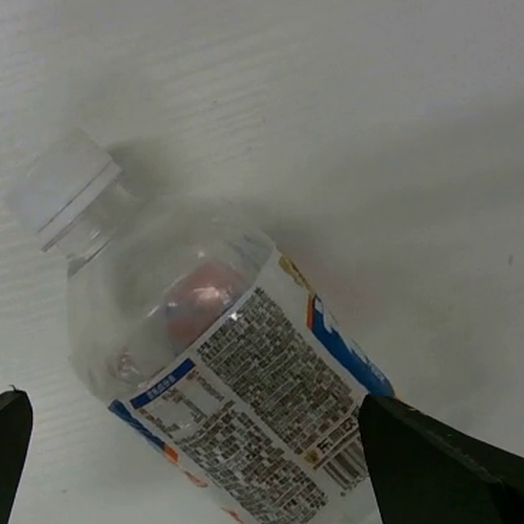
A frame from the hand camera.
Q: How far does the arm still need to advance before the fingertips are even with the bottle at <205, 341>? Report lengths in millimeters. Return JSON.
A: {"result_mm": 6}
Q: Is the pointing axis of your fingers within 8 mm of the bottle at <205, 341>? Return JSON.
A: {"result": false}
